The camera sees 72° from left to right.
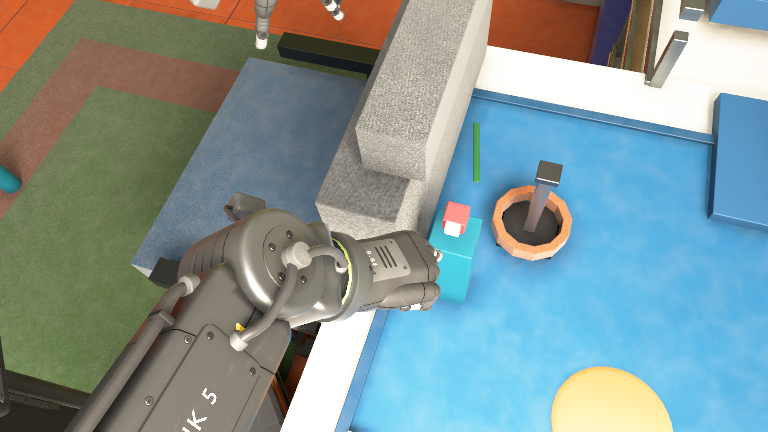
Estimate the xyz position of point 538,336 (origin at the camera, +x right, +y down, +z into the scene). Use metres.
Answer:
(0.236, 0.184, 0.807)

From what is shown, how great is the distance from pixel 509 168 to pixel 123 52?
76.08 inches

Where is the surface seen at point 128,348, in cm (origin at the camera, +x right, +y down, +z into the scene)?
(-13.0, 6.8, 26.9)

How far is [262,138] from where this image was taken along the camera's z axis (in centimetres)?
128.2

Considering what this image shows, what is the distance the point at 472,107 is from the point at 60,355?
146.6cm

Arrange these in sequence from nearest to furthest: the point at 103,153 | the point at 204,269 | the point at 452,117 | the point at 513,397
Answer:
the point at 204,269 < the point at 513,397 < the point at 452,117 < the point at 103,153

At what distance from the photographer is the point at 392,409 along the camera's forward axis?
30.52 inches

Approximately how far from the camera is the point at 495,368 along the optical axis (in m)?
0.790

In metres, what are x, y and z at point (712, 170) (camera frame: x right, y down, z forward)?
(0.562, -0.078, 0.905)

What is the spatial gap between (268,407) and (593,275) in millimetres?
850

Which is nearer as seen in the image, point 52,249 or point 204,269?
point 204,269

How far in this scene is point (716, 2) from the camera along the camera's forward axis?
104.1 centimetres

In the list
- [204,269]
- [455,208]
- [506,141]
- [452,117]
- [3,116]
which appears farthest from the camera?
[3,116]

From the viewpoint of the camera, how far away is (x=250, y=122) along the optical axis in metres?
1.307

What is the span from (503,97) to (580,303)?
1.364 ft

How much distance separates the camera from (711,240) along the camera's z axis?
85.5 centimetres

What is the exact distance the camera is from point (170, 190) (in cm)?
187.8

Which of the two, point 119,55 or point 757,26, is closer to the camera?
point 757,26

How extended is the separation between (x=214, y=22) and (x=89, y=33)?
55.6 cm

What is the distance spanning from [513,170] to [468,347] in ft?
1.083

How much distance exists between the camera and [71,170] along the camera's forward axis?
6.409 ft

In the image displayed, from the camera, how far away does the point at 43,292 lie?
1.733 metres

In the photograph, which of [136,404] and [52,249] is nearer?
[136,404]
